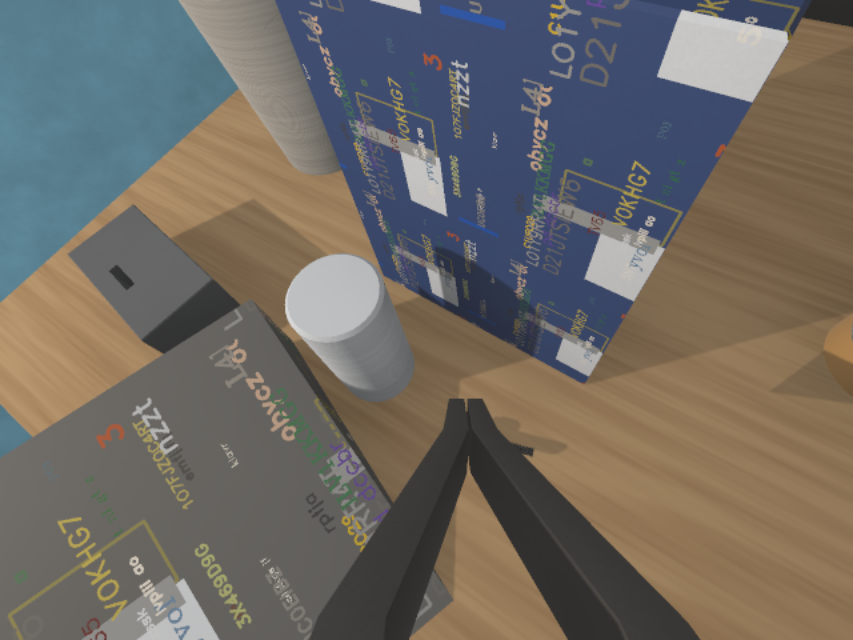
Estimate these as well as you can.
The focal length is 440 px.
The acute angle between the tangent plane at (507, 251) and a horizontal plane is 90°.
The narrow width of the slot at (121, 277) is 0.004 m.
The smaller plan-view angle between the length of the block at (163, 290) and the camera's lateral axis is 42°.
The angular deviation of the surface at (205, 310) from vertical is 0°.
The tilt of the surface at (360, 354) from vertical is 0°.
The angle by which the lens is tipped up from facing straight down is 28°.
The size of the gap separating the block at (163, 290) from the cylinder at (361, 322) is 0.061 m.
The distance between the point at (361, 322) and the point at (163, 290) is 0.115 m.
